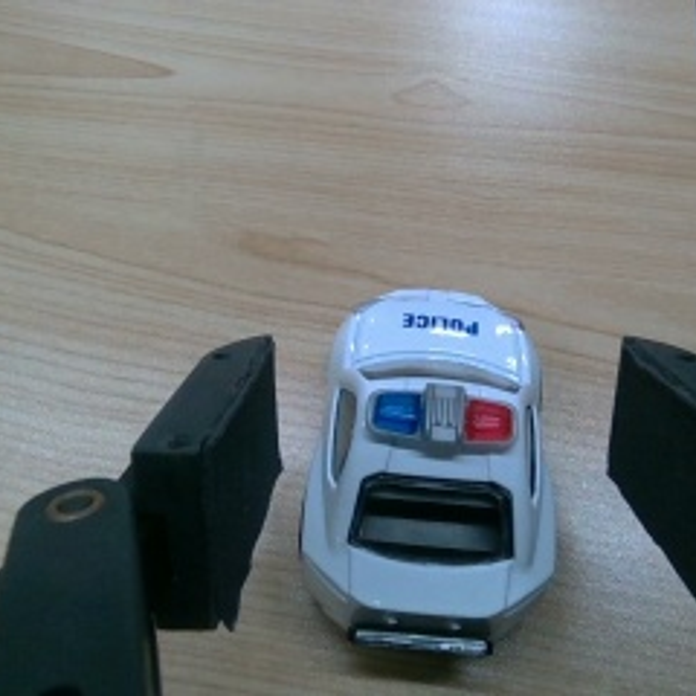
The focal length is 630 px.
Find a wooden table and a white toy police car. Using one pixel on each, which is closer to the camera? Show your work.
Wooden table: at (65, 187), depth ≈ 15.8 cm
White toy police car: at (433, 462), depth ≈ 9.2 cm
Depths: 9.2 < 15.8
Closer to the camera: white toy police car
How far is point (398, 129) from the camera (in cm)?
17.0
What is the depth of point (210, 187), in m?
0.159
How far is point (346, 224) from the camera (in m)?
0.155
